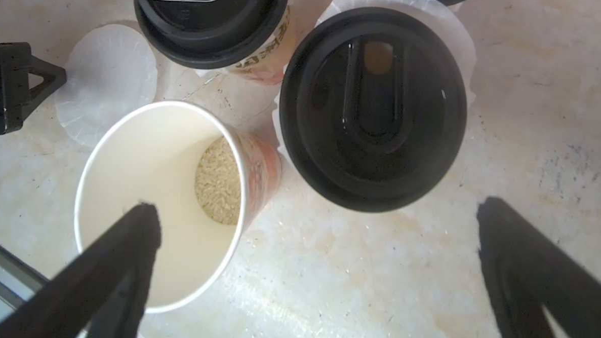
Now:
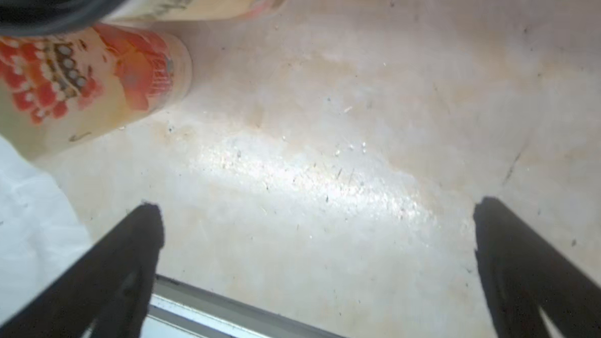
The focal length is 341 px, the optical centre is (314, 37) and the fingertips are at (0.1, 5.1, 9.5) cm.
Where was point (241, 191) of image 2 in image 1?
[295, 311]
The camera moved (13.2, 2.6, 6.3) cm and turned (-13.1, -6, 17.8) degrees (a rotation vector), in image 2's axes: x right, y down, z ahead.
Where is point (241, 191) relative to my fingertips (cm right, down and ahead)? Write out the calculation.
In image 1: (295, 311)
Lens distortion: small
Corrected for the turn = (295, 311) rotated by (13.1, 6, -17.8) degrees = (394, 193)
Parallax in x = 394 - 241 = 153 px
Pixels from centre = 394 - 314 = 80 px
Depth = (focal length * move right - pixels from centre * move ahead) / parallax = (341 * 13.2 - 80 * 6.3) / 153 = (4501.2 - 504) / 153 = 3997.2 / 153 = 26.1 cm
Right of the camera ≈ -5.6 cm
Down from the camera ≈ 11.0 cm
Offset = (right, down, depth) - fingertips = (-5.6, 11.0, 26.1) - (0.1, 5.1, 9.5) = (-5.7, 5.9, 16.6) cm
Would the fingertips close on that exact spot? no
